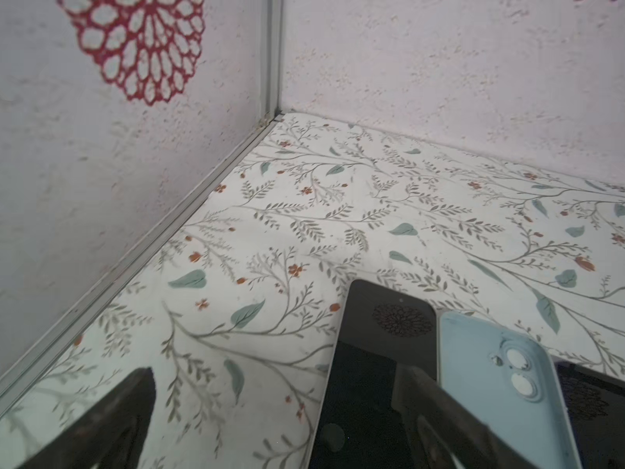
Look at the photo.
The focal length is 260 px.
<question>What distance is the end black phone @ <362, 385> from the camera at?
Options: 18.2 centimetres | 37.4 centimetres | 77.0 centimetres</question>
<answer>18.2 centimetres</answer>
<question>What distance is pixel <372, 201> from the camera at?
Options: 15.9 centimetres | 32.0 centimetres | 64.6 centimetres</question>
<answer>32.0 centimetres</answer>
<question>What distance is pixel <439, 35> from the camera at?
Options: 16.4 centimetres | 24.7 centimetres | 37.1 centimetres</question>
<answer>37.1 centimetres</answer>
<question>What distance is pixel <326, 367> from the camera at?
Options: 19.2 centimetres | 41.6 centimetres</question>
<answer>19.2 centimetres</answer>
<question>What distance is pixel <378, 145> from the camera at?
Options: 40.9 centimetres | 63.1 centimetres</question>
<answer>40.9 centimetres</answer>
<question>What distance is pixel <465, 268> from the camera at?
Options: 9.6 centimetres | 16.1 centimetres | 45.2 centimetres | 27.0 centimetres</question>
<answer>27.0 centimetres</answer>
